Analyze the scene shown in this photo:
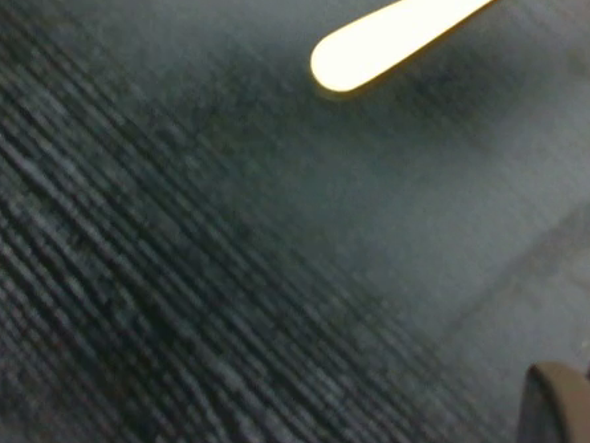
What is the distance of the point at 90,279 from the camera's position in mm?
282

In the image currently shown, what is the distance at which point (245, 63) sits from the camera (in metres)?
0.31

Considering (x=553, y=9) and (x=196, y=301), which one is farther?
(x=553, y=9)

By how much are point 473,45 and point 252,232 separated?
119 millimetres

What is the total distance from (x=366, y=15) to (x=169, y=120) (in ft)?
0.30

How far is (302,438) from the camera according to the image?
276 mm

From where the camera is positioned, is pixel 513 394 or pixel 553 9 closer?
pixel 513 394

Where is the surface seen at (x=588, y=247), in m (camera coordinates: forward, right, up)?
(0.307, 0.109, -0.010)

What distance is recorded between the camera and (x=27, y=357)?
27.3cm

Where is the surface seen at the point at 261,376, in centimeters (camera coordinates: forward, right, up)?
(28.0, -1.2, -5.4)

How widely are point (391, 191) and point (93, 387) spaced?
12.9 centimetres

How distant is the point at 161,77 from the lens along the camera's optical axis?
306 millimetres

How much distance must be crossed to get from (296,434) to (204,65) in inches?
5.58

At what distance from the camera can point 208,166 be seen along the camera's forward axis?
0.30 metres

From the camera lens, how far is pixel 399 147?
0.31 m

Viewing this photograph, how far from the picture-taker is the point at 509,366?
0.955 ft

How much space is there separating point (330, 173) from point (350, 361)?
0.231 ft

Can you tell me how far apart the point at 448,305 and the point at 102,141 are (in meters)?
0.14

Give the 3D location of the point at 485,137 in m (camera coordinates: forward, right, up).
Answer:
(0.315, 0.074, 0.033)

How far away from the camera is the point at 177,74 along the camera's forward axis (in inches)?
12.10

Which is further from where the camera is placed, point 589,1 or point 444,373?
point 589,1
